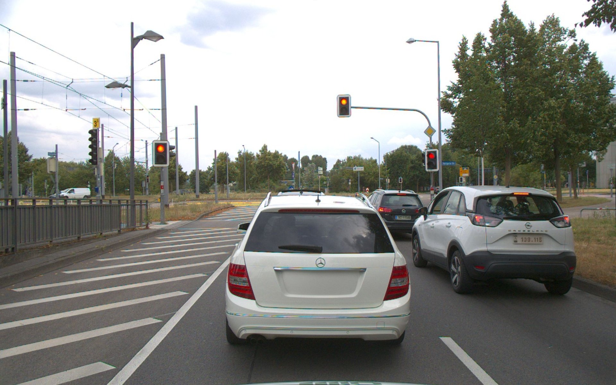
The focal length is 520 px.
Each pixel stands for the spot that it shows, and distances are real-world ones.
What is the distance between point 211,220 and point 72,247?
11.6 meters

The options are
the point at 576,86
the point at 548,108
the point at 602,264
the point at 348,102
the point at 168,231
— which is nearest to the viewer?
the point at 602,264

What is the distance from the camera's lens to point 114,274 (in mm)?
9250

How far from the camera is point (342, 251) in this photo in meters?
4.27

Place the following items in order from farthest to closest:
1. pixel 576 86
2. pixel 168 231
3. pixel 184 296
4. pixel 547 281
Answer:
pixel 576 86 → pixel 168 231 → pixel 547 281 → pixel 184 296

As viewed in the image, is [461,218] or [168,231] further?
[168,231]

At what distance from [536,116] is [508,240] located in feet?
85.3

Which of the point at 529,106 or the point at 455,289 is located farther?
the point at 529,106

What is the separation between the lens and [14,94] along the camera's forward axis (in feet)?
95.8

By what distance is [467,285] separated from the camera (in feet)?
24.9

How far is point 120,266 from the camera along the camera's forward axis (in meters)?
10.0

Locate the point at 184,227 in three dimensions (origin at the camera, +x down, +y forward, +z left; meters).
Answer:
(1.36, 19.19, 4.76)

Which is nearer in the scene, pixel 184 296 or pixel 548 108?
pixel 184 296

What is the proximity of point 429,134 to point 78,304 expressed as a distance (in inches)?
775

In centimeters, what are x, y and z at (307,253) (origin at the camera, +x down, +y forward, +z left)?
(50, 430, 5)

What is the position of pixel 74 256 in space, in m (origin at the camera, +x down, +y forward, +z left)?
(1.29, 10.39, 4.78)

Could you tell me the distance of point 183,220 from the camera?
22.7m

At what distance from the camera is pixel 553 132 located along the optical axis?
35.3m

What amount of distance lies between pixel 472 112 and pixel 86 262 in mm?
11969

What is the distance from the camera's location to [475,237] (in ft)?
24.5

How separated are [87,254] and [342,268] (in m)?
8.40

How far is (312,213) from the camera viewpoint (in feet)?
15.1

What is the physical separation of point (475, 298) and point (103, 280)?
591cm
